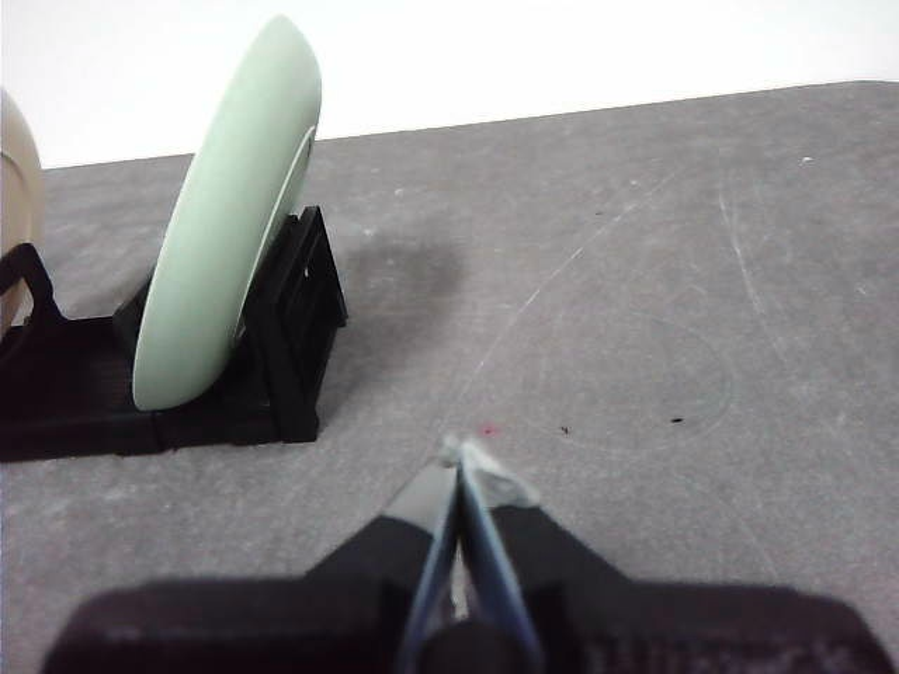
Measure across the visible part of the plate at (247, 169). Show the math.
True size ≈ 17.4 cm
Opposite edges: (147, 408), (304, 39)
Apparent size = √((304 - 147)² + (408 - 39)²) = 401 px
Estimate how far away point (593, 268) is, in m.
0.424
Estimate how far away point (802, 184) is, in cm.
49.4
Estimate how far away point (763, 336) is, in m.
0.343
